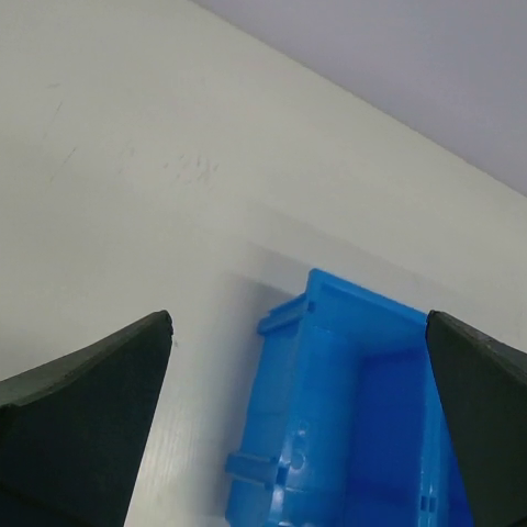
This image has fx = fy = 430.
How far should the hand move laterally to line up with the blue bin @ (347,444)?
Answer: 5.1 cm right, approximately.
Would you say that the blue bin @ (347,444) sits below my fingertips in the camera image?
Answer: Yes.
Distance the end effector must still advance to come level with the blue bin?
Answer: Approx. 6.9 cm.
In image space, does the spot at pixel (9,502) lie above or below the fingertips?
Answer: In the image, the spot at pixel (9,502) is below the fingertips.
